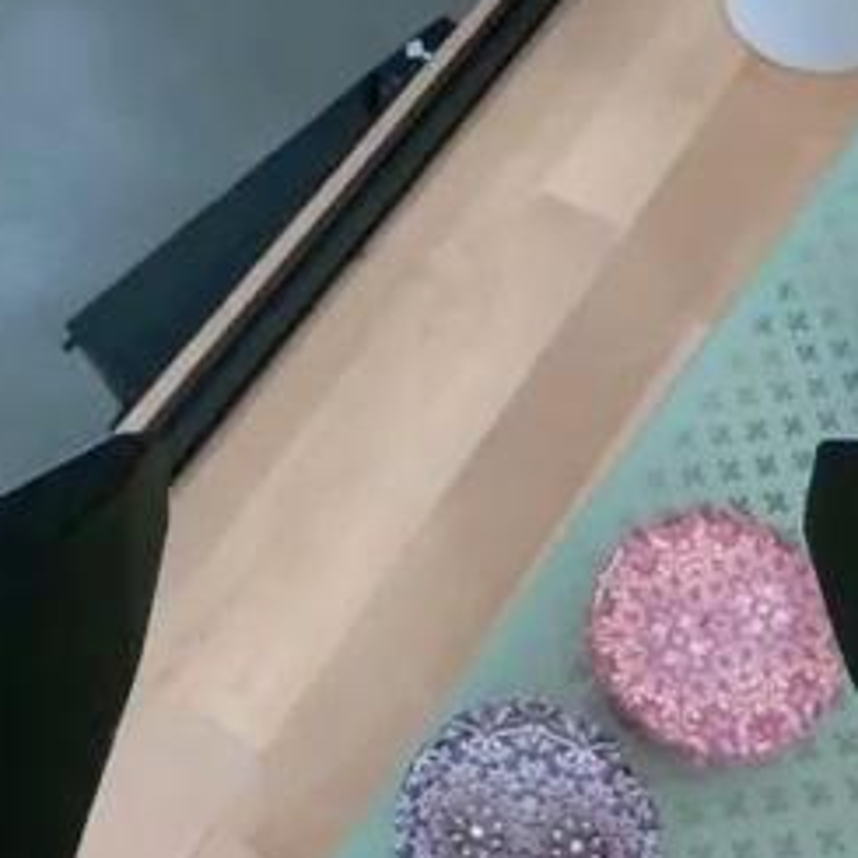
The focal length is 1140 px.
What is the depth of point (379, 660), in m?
0.46
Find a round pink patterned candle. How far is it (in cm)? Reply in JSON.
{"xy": [712, 656], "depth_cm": 28.5}
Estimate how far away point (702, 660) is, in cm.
28.5
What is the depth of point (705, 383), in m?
0.37
